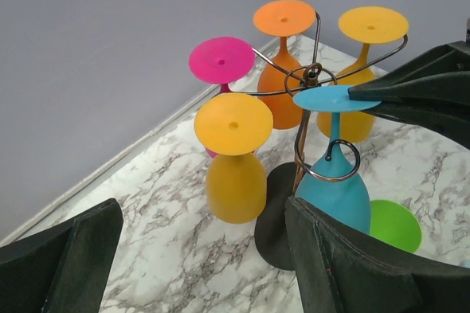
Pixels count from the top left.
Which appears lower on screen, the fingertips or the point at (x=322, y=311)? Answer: the point at (x=322, y=311)
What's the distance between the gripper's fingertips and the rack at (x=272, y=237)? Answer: about 0.438 m
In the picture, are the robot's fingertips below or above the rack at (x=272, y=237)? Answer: above
